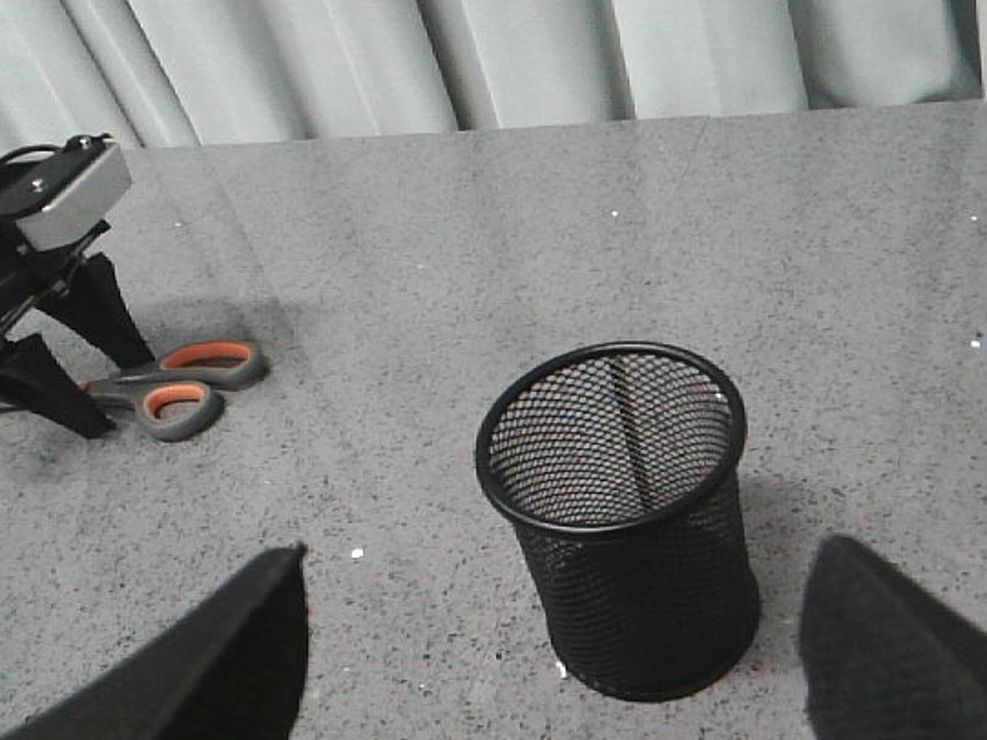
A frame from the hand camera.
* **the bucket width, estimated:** 3.0 inches
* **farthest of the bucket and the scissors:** the scissors
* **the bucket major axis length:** 5.0 inches
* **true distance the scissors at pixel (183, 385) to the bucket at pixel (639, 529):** 13.7 inches
